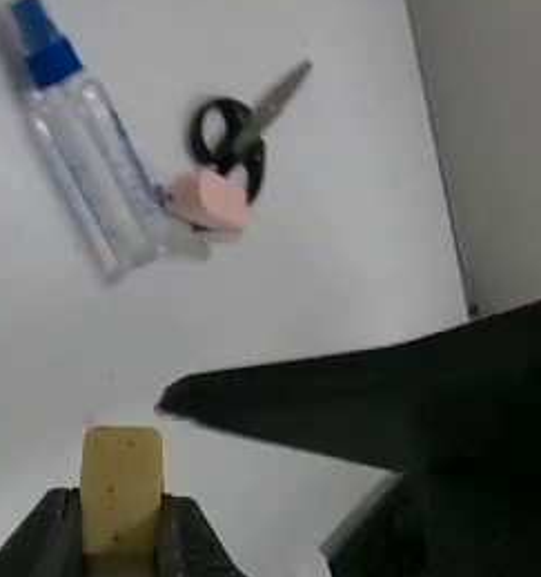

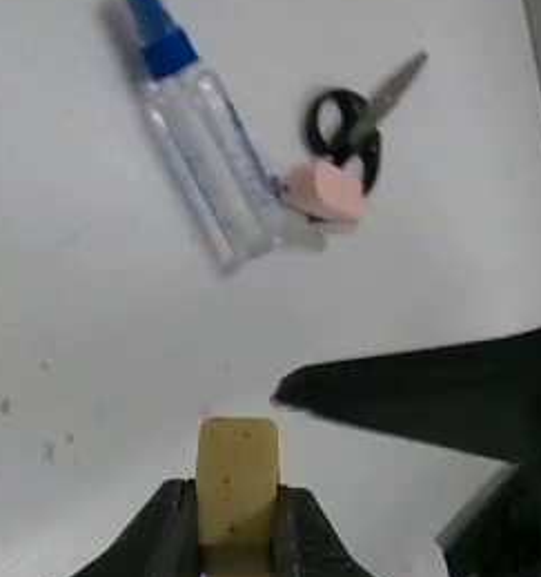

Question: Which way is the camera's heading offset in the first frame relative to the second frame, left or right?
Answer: right

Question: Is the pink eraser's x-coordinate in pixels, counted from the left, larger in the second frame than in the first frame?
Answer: yes

